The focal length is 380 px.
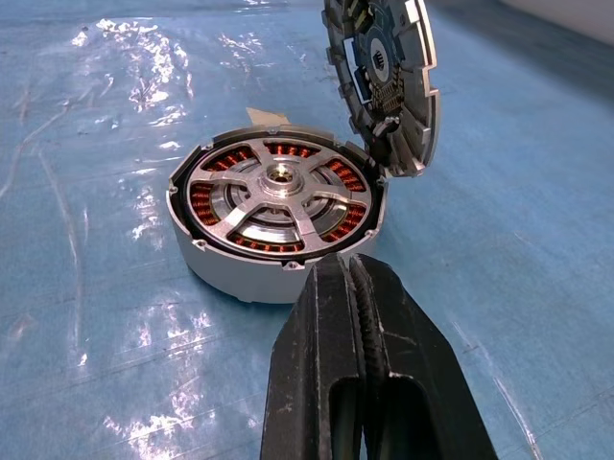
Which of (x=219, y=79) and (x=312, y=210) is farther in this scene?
(x=219, y=79)

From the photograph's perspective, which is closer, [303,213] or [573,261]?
[303,213]

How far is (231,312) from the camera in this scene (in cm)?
15.8

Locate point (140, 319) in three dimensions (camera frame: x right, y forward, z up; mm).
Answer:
(-66, 153, -36)

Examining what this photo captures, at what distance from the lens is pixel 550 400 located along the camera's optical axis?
14.1 centimetres

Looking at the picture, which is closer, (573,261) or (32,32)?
(573,261)

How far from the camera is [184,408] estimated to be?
13.1cm

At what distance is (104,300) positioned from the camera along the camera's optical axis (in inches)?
6.19

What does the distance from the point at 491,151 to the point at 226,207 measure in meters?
0.19

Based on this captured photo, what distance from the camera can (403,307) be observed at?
0.07m

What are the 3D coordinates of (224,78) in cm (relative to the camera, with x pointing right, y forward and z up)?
(-6.4, 30.5, 12.4)

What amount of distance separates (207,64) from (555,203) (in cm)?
27.9

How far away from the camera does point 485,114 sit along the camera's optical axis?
0.29 meters

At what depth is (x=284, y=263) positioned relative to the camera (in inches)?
5.51

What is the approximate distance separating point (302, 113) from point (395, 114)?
0.14 m

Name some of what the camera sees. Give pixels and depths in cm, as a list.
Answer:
- motor housing (216,264): 14.3 cm
- spoked rotor (278,195): 16.1 cm
- lid (385,80): 14.5 cm

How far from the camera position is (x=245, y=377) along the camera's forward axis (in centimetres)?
14.0

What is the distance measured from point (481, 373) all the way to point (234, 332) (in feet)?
0.32
